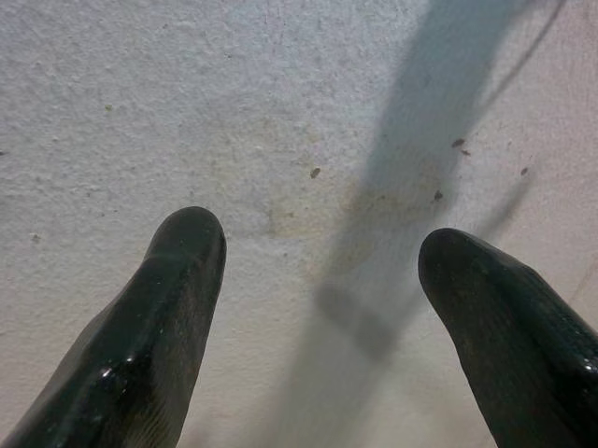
How far away does the point at (476, 169) sit from the point where this was shot? Round it. Answer: 18 centimeters
Quick one: depth of the point at (449, 151)? Round it. Answer: 17 centimeters
I'm wondering how far the point at (321, 420) is from the point at (278, 258). Round it. Answer: 16 centimeters
Of the point at (503, 254) and the point at (438, 90), which sits deeper in the scene? Answer: the point at (438, 90)
Compute the depth of the point at (278, 258) in camera coordinates. Round it. Answer: 17 centimeters
Could you estimate how far the point at (321, 420) is from the camera? Round it. Answer: 27 centimeters
Camera distance of the point at (519, 373)? Round it. Answer: 7 centimeters
